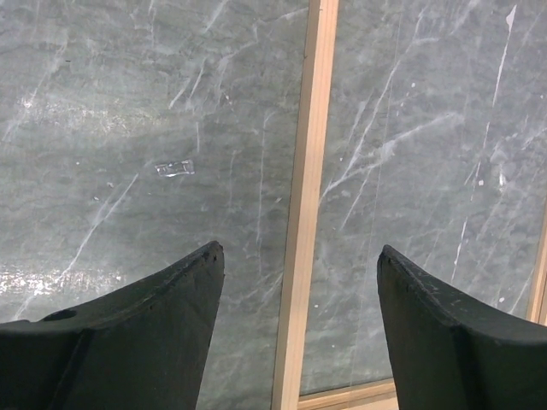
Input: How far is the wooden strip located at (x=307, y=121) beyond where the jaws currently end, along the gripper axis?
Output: Around 139 mm
